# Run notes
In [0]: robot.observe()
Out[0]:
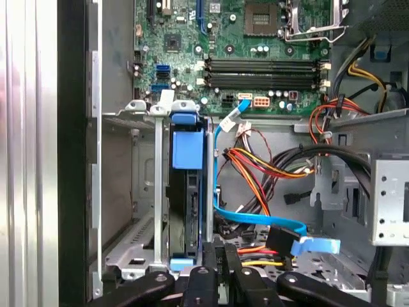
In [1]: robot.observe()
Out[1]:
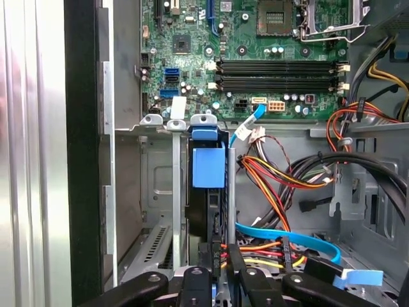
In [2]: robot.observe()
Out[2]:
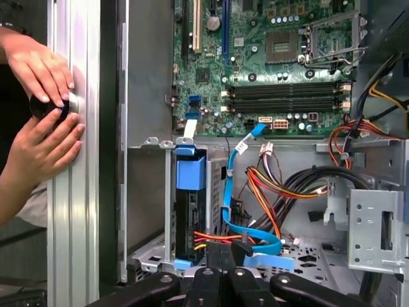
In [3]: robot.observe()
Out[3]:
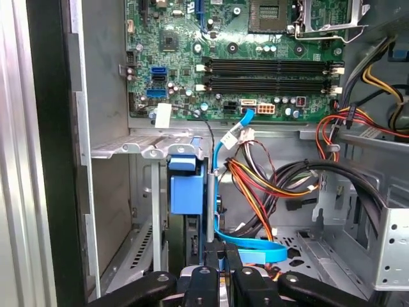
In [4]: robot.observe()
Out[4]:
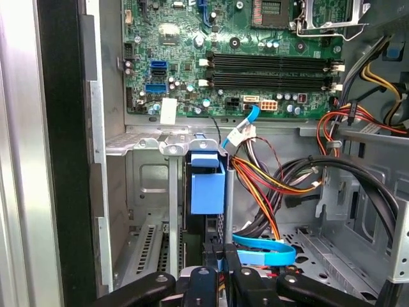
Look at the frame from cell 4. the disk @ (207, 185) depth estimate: 15.8cm.
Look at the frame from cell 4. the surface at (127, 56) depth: 26.5cm.
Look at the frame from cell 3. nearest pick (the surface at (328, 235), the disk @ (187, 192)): The disk @ (187, 192).
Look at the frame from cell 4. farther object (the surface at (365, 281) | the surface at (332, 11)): The surface at (332, 11).
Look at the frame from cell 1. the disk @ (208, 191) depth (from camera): 17.2cm.
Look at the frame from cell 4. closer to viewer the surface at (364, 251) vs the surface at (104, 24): The surface at (104, 24).
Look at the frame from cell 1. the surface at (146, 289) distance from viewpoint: 9.2cm.
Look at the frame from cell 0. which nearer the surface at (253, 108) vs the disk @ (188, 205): The disk @ (188, 205).
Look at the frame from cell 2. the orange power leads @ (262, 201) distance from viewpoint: 29.5cm.
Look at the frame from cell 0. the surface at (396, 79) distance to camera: 32.3cm.
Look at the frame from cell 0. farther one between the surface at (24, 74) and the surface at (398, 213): The surface at (24, 74).
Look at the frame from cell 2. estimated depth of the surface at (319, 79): 32.6cm.
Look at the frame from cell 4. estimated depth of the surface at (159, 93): 27.8cm.
